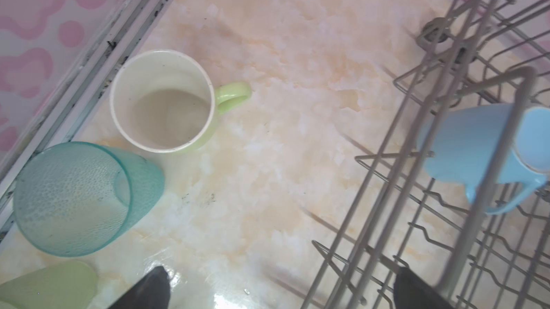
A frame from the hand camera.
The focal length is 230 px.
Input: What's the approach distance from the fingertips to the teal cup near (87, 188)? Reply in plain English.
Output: 84 mm in the pointing direction.
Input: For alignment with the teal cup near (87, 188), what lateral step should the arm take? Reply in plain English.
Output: Approximately 142 mm left.
